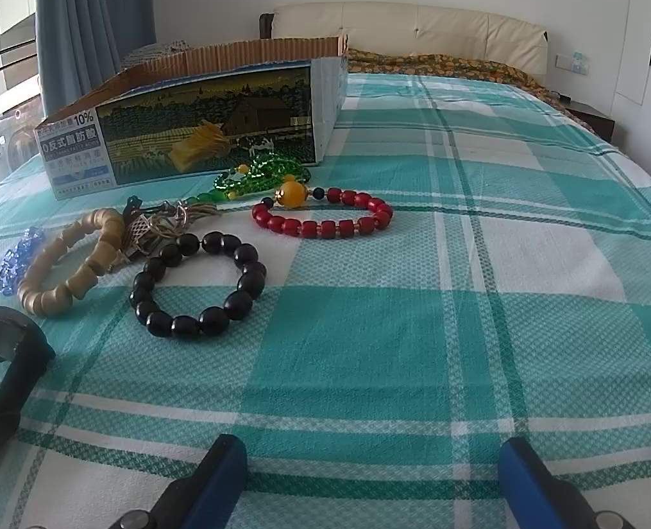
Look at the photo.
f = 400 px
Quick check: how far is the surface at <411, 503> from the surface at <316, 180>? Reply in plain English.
Best guess: 0.227 m.
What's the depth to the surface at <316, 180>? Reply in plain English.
0.280 m from the camera.
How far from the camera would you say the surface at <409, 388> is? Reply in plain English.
Approximately 0.130 m.
